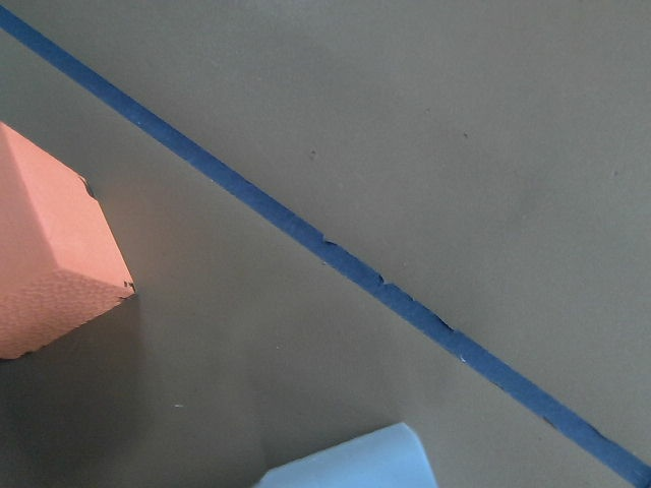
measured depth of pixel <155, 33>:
244 mm
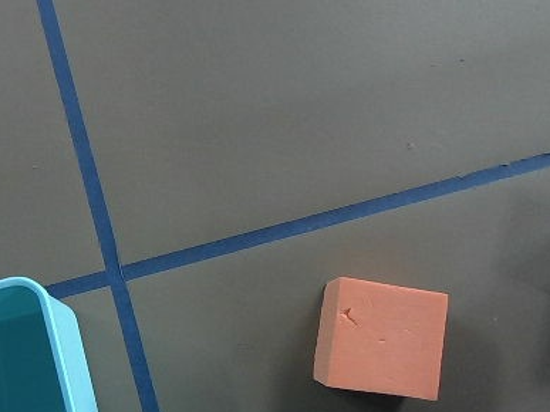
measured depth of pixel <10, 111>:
421 mm
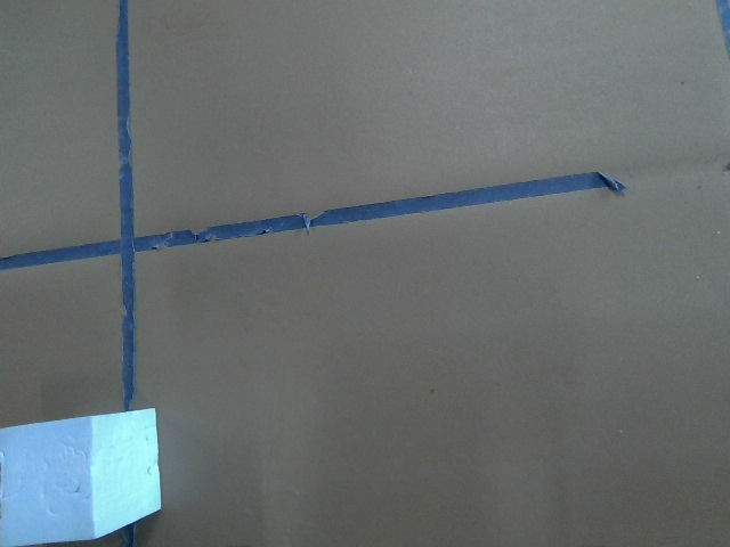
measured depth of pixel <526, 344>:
305 mm
